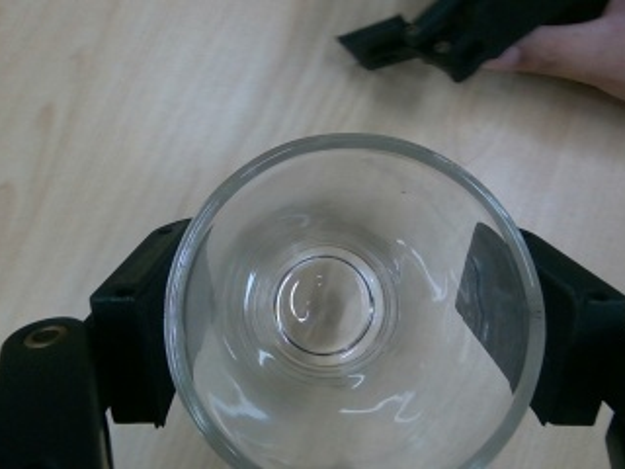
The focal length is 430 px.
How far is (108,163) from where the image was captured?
227mm

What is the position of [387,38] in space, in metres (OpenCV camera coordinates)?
(0.036, -0.095, 0.205)

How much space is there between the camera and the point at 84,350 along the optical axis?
63 mm

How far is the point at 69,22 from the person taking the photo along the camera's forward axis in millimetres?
242

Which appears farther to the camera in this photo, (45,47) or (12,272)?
(45,47)

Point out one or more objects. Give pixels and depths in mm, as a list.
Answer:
- wooden table [32,126]: 231 mm

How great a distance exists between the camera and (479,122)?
233 millimetres

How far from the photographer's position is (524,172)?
0.749ft

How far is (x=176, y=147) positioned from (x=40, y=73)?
0.09 metres

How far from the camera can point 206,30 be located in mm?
242

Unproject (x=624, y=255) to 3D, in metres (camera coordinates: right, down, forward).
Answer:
(0.160, 0.011, 0.221)

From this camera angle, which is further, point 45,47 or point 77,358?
point 45,47

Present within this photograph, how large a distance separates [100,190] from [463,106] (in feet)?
0.67

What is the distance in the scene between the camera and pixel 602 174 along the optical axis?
228 millimetres

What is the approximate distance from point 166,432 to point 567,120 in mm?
264

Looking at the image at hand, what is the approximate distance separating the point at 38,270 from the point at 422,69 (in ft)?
0.77

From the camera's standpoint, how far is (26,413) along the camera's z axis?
5.2 centimetres

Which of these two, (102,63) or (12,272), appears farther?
(102,63)
